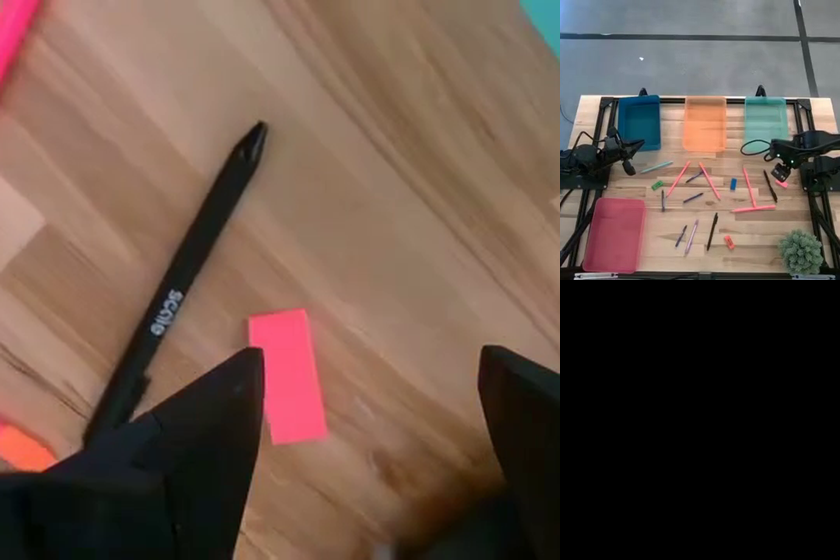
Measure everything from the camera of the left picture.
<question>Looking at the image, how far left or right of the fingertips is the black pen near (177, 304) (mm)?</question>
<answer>63 to the left</answer>
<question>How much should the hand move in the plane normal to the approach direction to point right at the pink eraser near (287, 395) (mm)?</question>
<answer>27 to the left, 51 down</answer>
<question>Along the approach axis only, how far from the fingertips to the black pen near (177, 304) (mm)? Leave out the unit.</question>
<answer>66</answer>
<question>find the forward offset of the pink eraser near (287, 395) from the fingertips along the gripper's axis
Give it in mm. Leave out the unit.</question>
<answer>67</answer>
